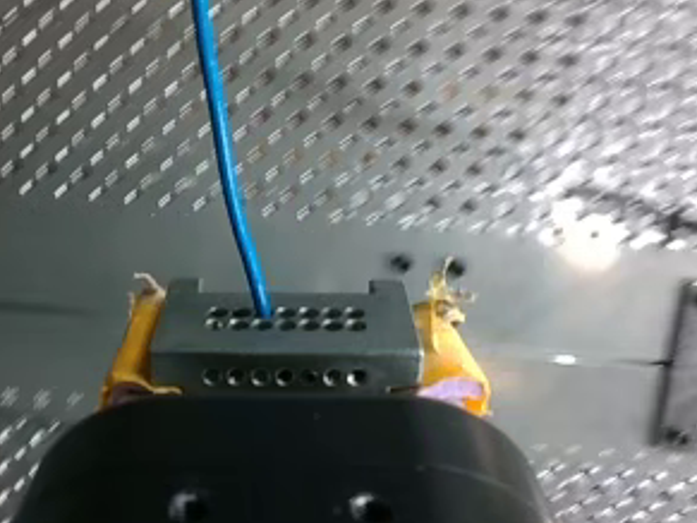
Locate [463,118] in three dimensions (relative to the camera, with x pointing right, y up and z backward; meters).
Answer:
(0.062, 0.078, -0.402)

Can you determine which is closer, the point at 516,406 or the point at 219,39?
the point at 219,39

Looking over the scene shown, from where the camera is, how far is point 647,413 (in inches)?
17.12

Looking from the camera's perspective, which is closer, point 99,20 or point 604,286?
point 99,20

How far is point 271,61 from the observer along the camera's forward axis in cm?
39.2

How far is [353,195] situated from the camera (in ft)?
1.335

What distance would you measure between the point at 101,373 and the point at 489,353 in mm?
230

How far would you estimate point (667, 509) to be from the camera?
44.6 cm

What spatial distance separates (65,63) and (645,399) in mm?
381

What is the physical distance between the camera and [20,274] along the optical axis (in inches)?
16.00

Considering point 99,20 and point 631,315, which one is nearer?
point 99,20

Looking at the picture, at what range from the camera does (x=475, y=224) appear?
0.412 meters

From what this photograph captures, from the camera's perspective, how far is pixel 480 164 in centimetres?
40.7

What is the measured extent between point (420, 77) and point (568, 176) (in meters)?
0.098

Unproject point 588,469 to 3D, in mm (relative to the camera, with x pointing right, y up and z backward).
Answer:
(142, -123, -440)

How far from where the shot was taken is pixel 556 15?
39.4cm

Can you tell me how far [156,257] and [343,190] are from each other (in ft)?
0.376

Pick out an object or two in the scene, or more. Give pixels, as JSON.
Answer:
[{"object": "blue cable", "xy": [221, 164]}, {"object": "dark grey connector", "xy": [281, 327]}]
